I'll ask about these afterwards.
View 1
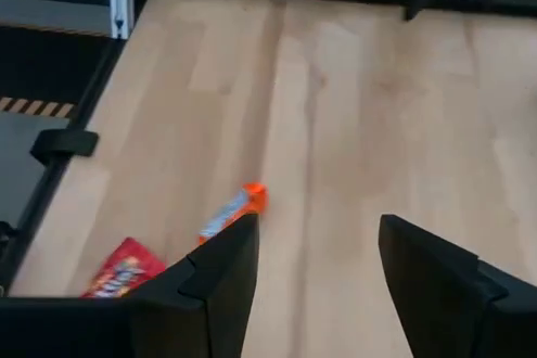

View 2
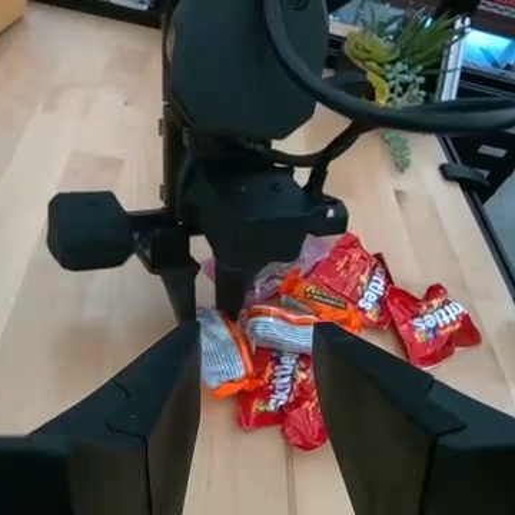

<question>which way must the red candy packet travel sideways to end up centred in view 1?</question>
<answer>right</answer>
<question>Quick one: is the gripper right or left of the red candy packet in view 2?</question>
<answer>left</answer>
